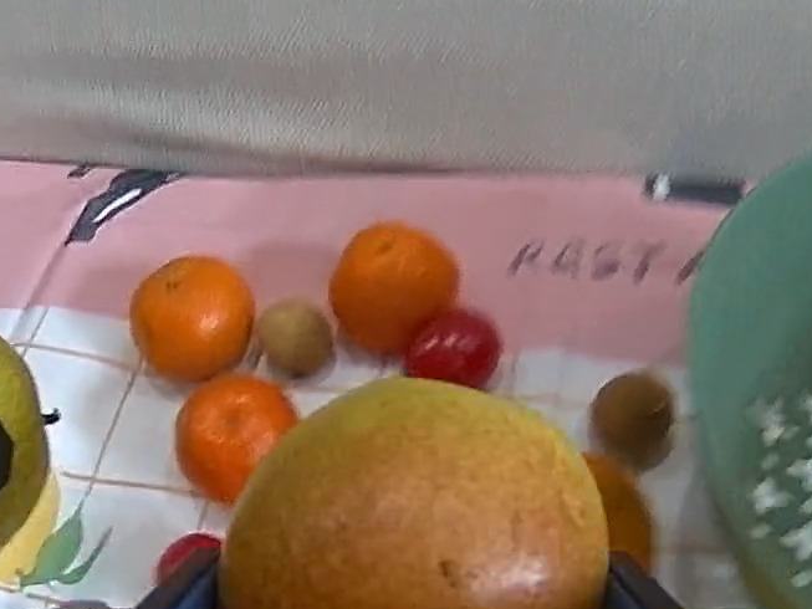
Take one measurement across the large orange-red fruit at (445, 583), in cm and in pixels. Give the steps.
Physical size ≈ 5.0 cm
Edge pixels: (218, 583), (606, 583)
Apparent size = 606 - 218 = 388 px
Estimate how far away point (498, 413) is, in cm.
12.2
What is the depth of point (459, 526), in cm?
10.9
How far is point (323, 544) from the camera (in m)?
0.110
